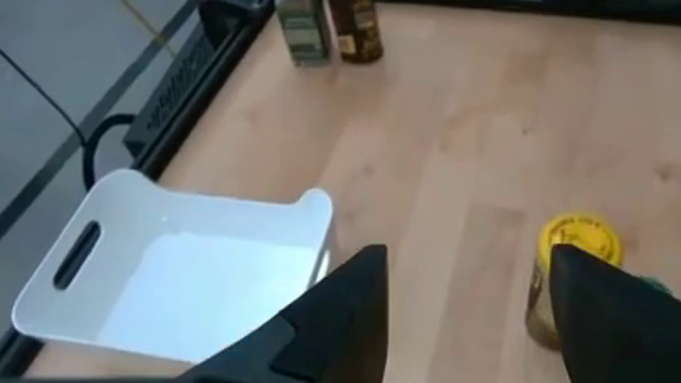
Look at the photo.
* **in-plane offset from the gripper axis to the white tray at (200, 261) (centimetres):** left by 19.3 / down by 16.4
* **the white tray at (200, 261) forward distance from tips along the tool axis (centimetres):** 31.1
